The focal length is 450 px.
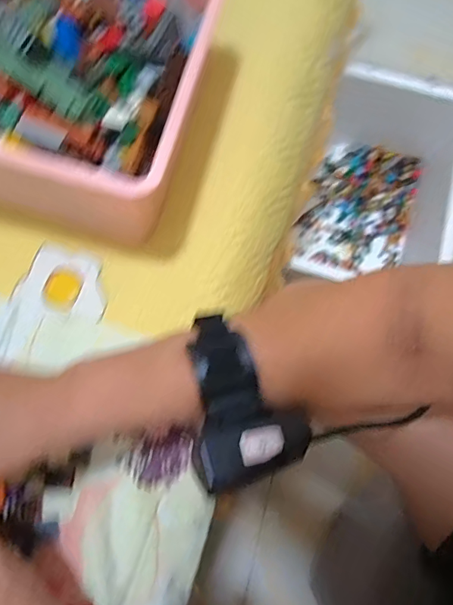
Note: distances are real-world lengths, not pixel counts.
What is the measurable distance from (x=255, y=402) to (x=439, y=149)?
0.979m

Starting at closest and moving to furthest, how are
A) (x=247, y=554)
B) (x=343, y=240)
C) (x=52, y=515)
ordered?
(x=52, y=515) → (x=247, y=554) → (x=343, y=240)

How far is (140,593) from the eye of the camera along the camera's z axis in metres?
0.307

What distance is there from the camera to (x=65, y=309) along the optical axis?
1.229 feet

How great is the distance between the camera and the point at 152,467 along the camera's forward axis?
330mm

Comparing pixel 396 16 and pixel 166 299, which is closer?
pixel 166 299

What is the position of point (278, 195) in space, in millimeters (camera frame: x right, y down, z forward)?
(52, -109, 463)

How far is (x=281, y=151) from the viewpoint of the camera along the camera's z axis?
1.538ft

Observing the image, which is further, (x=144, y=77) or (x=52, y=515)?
(x=144, y=77)

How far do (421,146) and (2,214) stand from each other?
0.953m

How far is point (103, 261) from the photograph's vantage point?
390 mm

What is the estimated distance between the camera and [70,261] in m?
0.391

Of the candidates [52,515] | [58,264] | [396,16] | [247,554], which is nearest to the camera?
[52,515]

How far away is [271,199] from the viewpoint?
454 mm

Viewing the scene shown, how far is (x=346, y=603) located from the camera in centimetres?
51.1

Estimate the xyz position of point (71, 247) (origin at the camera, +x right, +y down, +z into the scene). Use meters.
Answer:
(-0.138, -0.049, 0.394)

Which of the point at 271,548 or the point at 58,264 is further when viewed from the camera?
the point at 271,548

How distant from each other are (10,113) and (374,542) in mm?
615

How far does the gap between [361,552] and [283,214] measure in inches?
17.27

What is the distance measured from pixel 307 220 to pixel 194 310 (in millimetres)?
574

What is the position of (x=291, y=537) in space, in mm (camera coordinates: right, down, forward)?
(116, 416, 779)

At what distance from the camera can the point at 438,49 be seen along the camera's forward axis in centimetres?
106.2

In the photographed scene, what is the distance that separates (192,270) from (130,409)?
16.8 centimetres
